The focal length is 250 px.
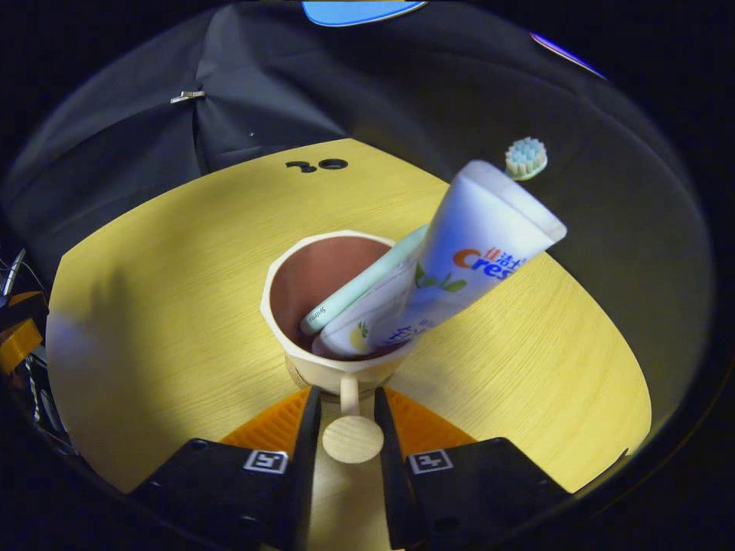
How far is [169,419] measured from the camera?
0.120 m

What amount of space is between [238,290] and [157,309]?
0.104 metres

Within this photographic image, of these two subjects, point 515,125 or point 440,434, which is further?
point 515,125

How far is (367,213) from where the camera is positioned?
0.315 m

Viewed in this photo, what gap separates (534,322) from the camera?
215 mm

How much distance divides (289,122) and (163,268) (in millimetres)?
556

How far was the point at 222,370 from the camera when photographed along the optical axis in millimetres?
163

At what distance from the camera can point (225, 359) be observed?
0.558 ft

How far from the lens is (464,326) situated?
210 mm

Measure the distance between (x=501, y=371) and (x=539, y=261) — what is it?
19.5 cm

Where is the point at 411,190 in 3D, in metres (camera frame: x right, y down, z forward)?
(0.072, -0.152, 0.366)

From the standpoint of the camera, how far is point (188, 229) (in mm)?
277

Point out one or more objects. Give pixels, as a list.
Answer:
- cup (301,281)

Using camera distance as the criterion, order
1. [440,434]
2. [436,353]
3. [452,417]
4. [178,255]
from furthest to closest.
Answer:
[178,255] > [436,353] > [452,417] > [440,434]

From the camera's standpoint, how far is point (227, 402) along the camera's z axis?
145 mm

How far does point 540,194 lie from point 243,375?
393mm

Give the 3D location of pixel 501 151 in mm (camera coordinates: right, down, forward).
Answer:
(179, -184, 249)
